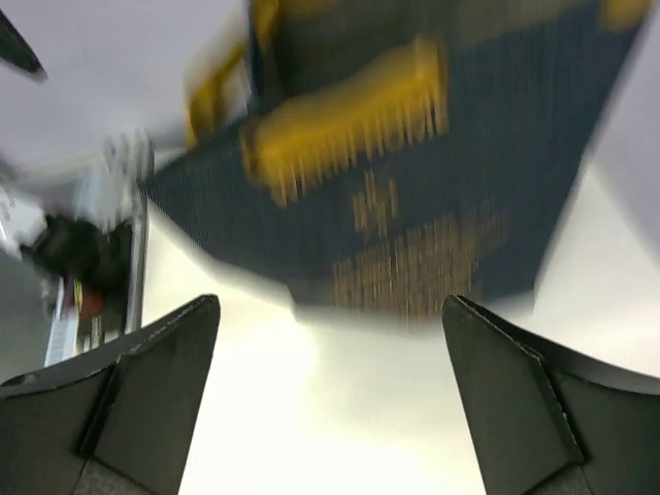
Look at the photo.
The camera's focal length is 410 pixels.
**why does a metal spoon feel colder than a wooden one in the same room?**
Metal conducts heat away from your hand faster than wood does.

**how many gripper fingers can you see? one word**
Two

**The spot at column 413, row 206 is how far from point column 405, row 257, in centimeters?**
About 6.5 cm

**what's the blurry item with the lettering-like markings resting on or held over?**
It's on or just over a white surface.

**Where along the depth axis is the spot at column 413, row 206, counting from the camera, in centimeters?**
About 32.2 cm

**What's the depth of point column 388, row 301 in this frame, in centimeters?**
About 42.9 cm

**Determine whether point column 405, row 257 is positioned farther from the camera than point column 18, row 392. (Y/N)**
Y

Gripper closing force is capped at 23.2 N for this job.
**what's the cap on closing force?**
23.2 N

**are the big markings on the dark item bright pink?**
No, they're yellow-gold.

